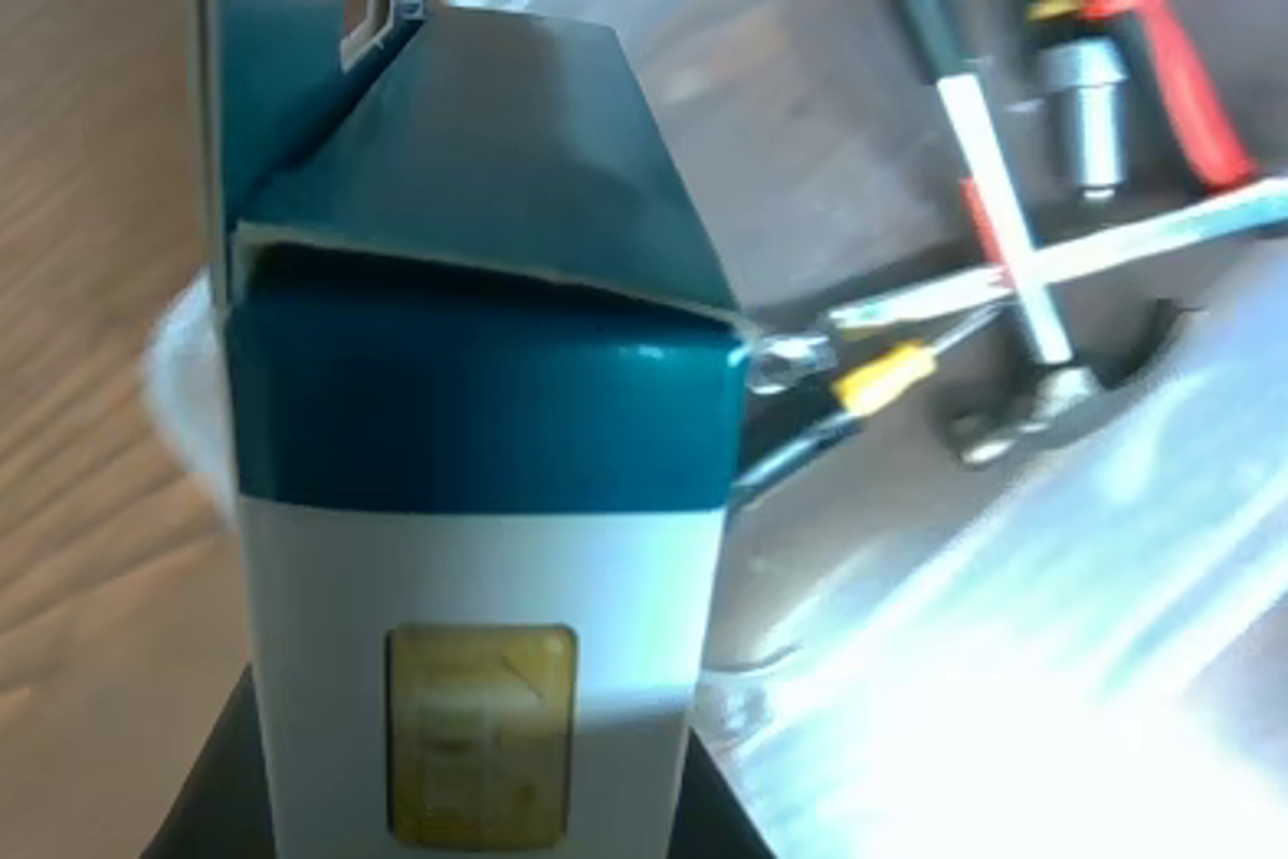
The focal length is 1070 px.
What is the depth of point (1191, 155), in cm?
26.4
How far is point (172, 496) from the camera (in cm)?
32.8
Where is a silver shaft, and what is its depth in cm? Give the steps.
Location: (965, 99)
Endpoints: (955, 77), (1057, 364)
Size in the image = √((1057 − 955)² + (364 − 77)²) = 305 px
Actual size ≈ 8.0 cm
Depth = focal length × actual size ÷ size in the image = 1070 × 8.0 ÷ 305 = 28.1 cm
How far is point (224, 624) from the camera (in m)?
0.324
